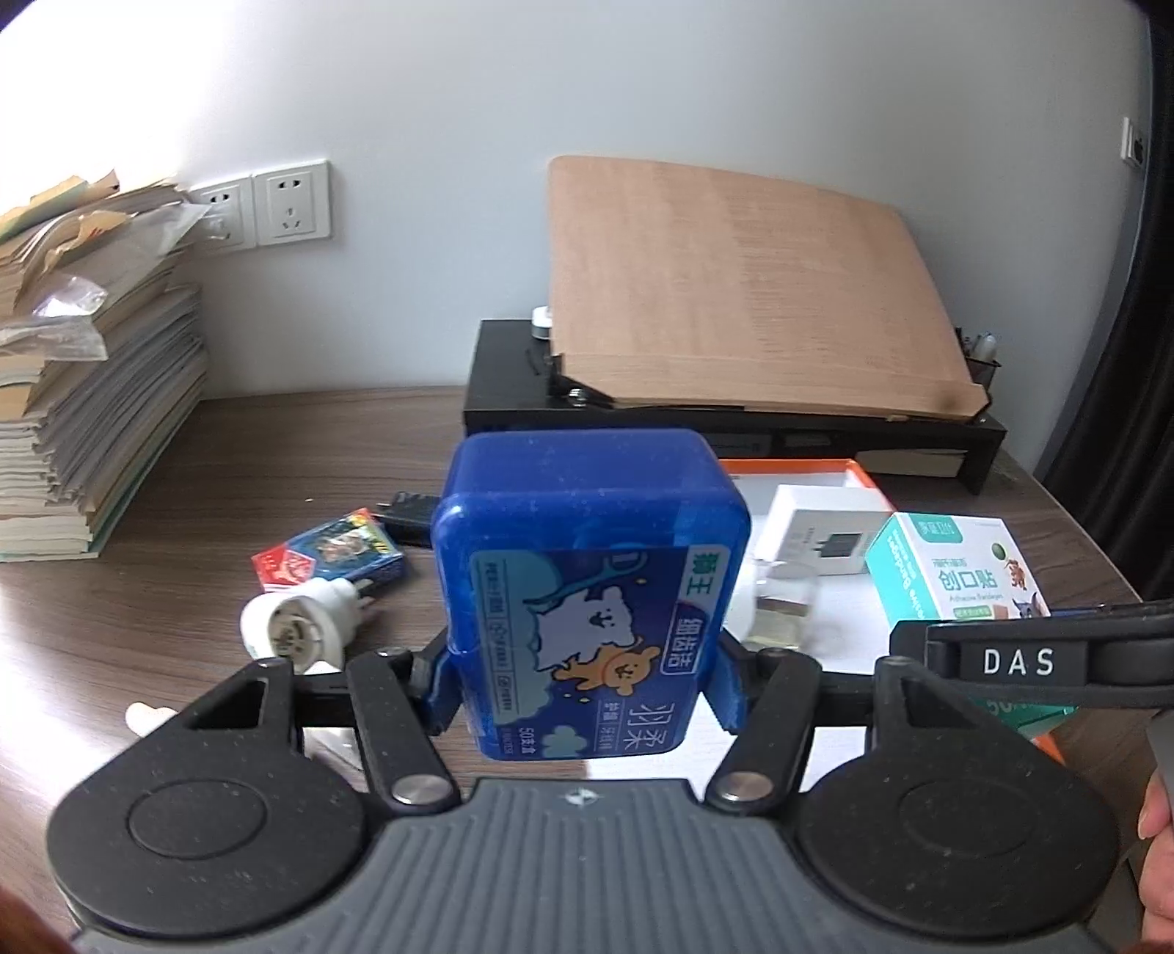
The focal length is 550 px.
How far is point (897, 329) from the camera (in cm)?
41.9
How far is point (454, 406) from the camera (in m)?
0.52
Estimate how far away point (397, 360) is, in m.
0.55
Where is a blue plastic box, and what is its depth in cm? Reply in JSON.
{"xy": [588, 555], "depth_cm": 9.4}
